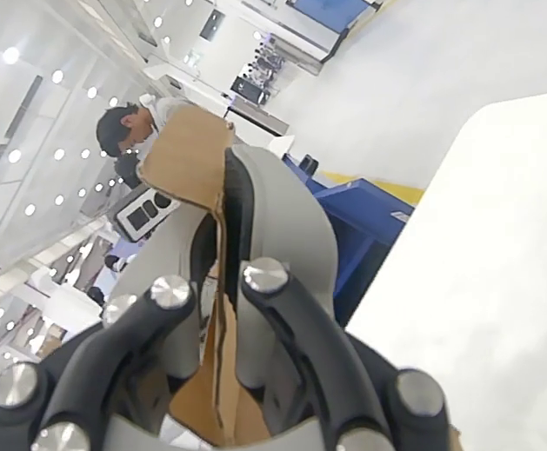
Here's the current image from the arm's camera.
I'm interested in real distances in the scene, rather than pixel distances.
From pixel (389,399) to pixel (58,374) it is 6.0 centimetres.
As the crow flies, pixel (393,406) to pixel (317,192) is 99.4 centimetres.
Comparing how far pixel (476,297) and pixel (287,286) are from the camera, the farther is pixel (476,297).
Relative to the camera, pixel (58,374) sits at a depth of 7.7 centimetres.
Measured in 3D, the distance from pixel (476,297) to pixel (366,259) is 67.4 centimetres.
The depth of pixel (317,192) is 106.1 centimetres.
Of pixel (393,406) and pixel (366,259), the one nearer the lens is pixel (393,406).
